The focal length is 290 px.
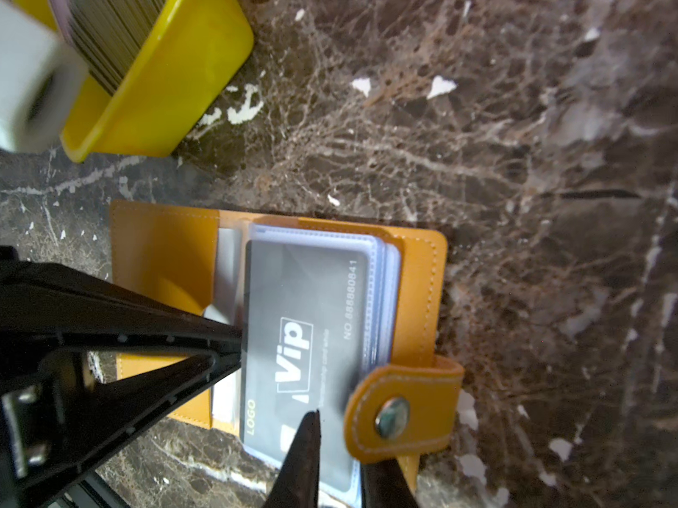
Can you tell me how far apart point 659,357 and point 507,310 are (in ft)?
0.119

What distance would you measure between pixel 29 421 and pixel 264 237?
8.9 cm

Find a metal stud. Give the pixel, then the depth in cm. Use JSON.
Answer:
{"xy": [392, 418], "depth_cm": 8.4}

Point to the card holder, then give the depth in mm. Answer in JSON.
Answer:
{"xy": [159, 263], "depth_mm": 143}

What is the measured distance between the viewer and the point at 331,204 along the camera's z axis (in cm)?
11.5

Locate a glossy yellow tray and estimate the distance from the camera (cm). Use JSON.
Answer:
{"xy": [180, 96], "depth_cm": 12.3}

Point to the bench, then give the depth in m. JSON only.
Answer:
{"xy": [551, 220], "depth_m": 0.084}

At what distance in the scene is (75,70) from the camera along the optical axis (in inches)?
3.62

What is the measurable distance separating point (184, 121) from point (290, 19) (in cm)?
6.5

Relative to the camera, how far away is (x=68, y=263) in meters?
0.214

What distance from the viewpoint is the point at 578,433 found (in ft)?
0.271

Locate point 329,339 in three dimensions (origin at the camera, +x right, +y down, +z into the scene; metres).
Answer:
(-0.003, 0.030, 0.104)

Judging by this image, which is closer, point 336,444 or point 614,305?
point 614,305

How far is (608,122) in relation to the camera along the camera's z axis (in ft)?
0.254

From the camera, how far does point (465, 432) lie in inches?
3.80

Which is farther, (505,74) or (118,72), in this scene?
(118,72)

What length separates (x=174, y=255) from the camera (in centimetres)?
14.0

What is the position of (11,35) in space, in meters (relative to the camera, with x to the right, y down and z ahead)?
(-0.078, -0.049, 0.070)

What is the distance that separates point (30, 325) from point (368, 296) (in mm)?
97

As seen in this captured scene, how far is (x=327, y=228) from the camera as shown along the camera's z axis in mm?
109

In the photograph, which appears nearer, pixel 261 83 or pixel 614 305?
pixel 614 305
